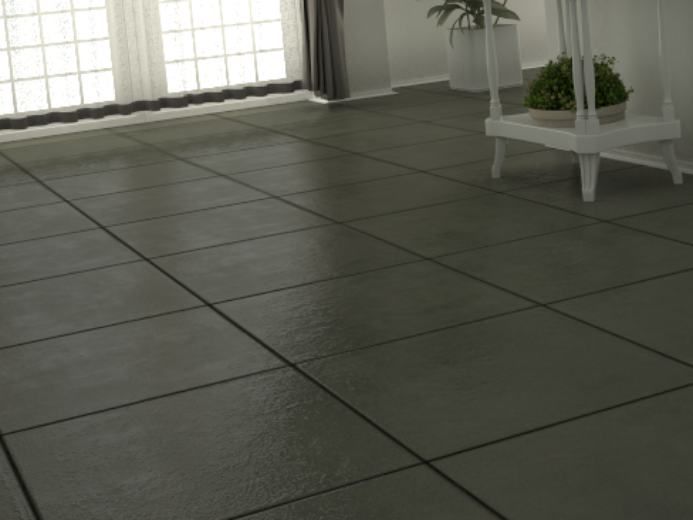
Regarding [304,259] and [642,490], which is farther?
[304,259]

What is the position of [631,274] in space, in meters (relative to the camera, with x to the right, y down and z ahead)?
(0.70, 0.04, 3.08)

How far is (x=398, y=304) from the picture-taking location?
3045 millimetres

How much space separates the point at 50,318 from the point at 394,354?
3.30ft

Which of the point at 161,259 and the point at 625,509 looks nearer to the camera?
the point at 625,509

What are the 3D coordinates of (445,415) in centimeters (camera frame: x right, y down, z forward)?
(18, 28, 233)

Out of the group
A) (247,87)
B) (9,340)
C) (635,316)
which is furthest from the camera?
(247,87)

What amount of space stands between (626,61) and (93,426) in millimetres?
2669

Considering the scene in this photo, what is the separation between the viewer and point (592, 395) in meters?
2.34

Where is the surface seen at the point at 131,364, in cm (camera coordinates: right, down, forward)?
(-46, 22, 282)

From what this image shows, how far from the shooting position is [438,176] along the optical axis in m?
4.60

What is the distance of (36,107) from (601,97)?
343 cm

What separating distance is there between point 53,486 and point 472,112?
14.0 ft

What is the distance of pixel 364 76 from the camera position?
23.7 ft

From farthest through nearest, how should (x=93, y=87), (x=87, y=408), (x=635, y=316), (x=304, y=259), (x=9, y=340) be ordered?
(x=93, y=87) → (x=304, y=259) → (x=9, y=340) → (x=635, y=316) → (x=87, y=408)

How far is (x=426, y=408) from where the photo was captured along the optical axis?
7.79 feet

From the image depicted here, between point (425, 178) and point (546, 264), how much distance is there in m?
1.39

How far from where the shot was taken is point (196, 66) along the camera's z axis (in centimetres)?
675

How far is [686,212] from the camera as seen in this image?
3.66m

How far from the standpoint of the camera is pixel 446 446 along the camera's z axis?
219 cm

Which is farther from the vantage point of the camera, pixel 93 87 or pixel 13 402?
pixel 93 87

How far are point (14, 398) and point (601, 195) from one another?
2.05 meters

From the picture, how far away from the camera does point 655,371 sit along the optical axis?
2424mm
